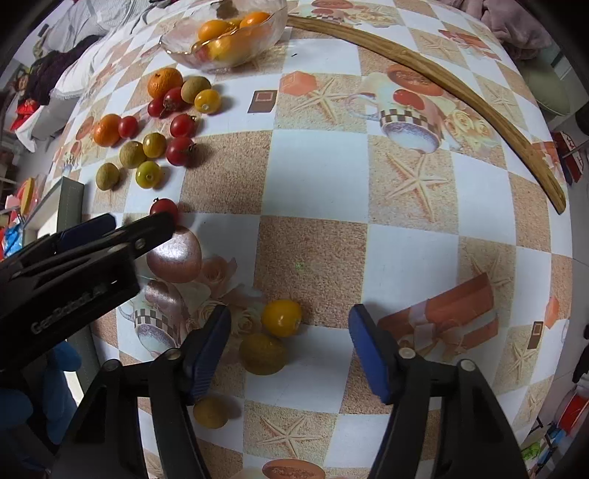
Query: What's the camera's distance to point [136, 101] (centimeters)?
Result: 17.7 centimeters
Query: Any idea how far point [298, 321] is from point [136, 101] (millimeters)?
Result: 291 millimeters
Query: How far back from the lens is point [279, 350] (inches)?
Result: 4.6 inches
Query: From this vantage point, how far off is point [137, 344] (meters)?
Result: 0.150 meters
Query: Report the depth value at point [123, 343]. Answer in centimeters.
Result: 15.3 centimeters
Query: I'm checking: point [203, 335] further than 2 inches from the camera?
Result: Yes
